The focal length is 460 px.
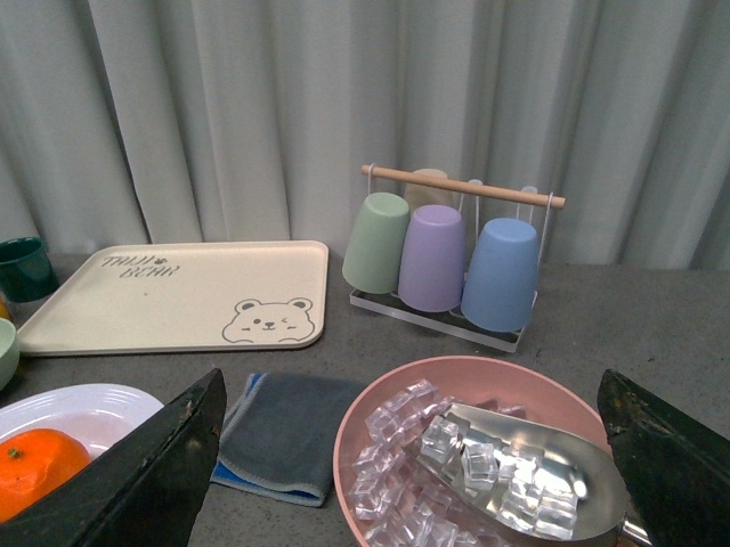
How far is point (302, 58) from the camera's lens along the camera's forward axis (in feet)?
1.988

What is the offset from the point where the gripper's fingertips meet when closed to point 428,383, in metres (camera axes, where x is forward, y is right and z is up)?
(0.277, 0.044, -0.064)

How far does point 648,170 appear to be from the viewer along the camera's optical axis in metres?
0.679

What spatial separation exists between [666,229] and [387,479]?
0.634 metres

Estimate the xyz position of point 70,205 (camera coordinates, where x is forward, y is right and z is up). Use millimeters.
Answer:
(724, -475, 118)

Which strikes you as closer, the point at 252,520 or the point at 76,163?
the point at 252,520

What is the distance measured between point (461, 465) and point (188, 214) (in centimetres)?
59.6

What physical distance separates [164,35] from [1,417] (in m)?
0.499

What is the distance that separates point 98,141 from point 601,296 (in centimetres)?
76.7

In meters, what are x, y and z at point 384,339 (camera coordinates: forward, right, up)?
(0.569, 0.024, -0.075)

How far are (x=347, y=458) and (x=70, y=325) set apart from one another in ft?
1.526

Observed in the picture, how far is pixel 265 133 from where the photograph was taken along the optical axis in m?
0.652

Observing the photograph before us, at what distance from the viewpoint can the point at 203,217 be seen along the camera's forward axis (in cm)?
74.7

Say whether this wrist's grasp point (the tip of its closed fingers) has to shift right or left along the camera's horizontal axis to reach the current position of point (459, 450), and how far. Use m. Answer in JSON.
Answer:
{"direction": "right", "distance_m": 0.058}

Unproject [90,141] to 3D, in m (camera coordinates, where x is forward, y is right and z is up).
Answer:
(0.659, -0.403, 0.201)

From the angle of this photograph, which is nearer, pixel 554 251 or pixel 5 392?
pixel 5 392

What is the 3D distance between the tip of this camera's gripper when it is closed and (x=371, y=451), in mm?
258

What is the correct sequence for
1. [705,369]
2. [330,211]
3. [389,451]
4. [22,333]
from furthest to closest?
[330,211]
[22,333]
[705,369]
[389,451]

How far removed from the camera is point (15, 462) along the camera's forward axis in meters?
0.341

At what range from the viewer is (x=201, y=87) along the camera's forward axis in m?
0.629

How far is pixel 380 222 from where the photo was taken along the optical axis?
51.2 centimetres

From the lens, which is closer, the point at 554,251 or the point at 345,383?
the point at 345,383

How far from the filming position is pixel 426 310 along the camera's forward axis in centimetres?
52.2

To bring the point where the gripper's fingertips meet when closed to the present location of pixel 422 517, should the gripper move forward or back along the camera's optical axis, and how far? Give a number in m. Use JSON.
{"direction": "forward", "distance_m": 0.204}

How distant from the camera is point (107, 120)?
655mm

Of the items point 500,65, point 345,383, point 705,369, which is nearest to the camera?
point 345,383

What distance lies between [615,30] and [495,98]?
0.553 ft
